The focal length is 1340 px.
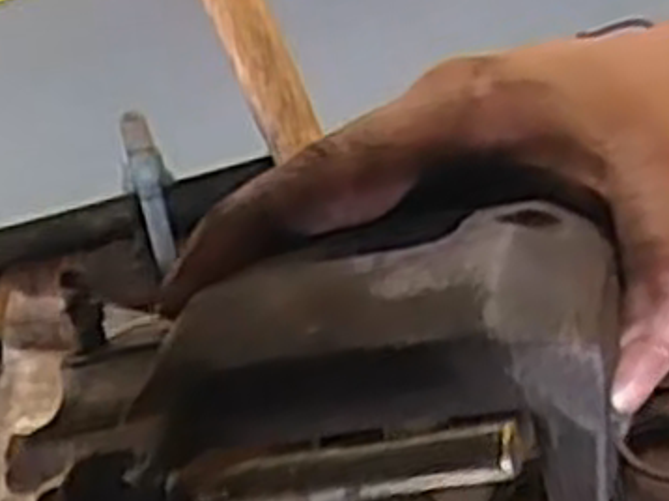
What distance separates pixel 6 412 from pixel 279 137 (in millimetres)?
185

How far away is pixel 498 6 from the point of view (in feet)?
7.012

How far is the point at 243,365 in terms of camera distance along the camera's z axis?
0.812 ft

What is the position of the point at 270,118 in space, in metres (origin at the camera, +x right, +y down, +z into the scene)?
(-0.032, -0.066, 0.673)

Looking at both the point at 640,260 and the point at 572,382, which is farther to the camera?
the point at 640,260

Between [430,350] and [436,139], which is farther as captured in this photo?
[436,139]

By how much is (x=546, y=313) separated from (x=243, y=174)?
0.456 m

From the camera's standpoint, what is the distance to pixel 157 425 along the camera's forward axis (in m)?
0.244

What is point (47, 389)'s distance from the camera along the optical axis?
66.0cm

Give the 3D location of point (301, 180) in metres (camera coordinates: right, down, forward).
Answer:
(-0.007, -0.015, 0.293)

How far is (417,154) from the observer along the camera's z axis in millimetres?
301

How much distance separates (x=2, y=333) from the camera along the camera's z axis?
0.672 meters

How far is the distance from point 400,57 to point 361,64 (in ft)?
0.218

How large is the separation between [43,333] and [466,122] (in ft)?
1.353

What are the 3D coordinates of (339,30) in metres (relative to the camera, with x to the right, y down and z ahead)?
(0.007, -0.331, 2.020)

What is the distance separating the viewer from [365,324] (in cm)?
24.5

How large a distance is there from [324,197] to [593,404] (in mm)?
85

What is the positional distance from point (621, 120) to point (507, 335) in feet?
0.275

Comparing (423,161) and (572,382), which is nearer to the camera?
(572,382)

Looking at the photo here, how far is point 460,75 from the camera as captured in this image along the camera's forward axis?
1.012 feet

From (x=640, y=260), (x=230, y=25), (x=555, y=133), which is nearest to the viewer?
(x=640, y=260)

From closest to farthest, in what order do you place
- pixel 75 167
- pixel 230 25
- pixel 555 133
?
pixel 555 133, pixel 230 25, pixel 75 167

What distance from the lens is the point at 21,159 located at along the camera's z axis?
1615 mm
